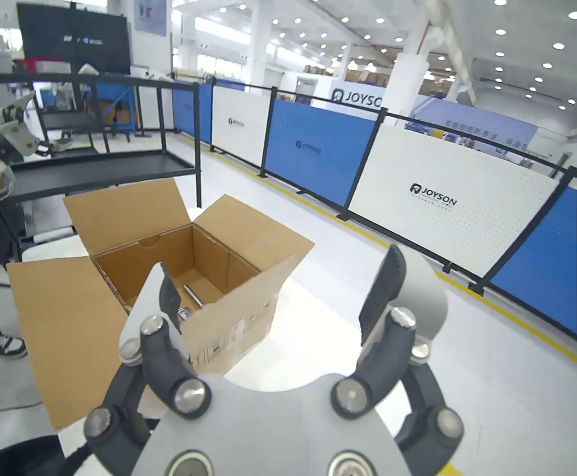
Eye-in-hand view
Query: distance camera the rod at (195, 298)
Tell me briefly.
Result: Depth: 0.534 m.
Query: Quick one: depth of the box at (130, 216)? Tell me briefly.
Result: 0.462 m from the camera.
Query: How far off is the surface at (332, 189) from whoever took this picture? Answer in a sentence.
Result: I'd say 2.589 m.
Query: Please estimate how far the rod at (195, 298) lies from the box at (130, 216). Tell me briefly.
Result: Just about 0.239 m.
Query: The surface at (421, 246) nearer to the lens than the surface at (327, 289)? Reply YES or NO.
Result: NO.
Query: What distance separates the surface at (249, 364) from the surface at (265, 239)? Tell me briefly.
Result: Roughly 0.258 m.
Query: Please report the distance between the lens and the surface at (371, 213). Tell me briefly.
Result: Approximately 2.260 m.
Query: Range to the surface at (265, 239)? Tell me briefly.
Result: 0.480 m or so.
